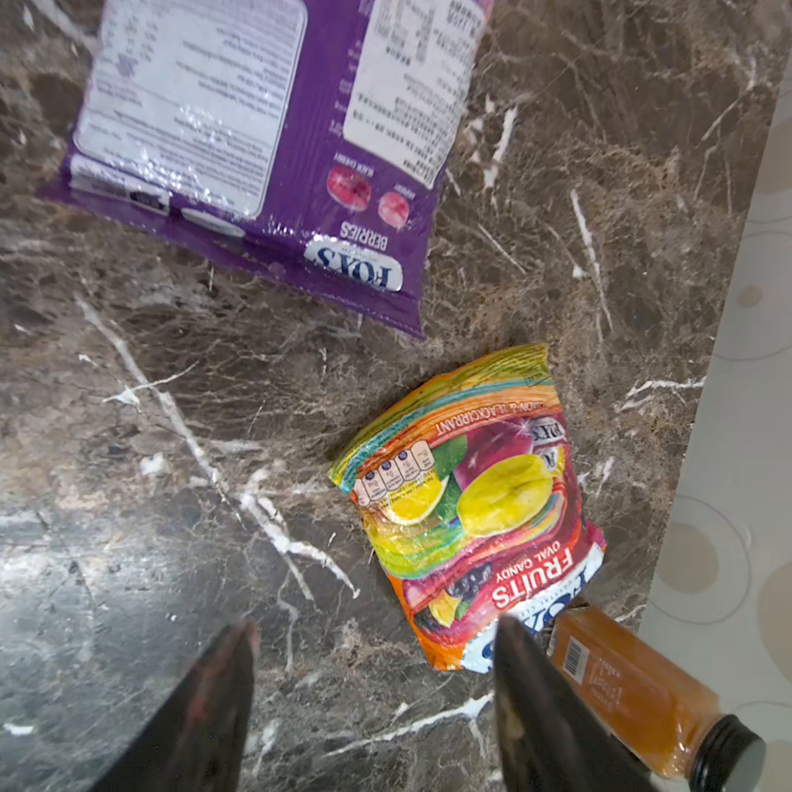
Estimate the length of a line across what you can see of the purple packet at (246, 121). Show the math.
True size ≈ 12.2 cm
Opposite edges: (87, 86), (445, 165)
Size in the image = sqrt((445 - 87)^2 + (165 - 86)^2) = 367 px
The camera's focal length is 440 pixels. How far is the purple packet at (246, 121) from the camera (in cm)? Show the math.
Distance from the camera = focal length * true size / size in the image = 440 * 12.2 / 367 = 14.6 cm
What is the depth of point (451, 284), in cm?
21.8
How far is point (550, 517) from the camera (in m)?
0.213
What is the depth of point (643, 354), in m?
0.296
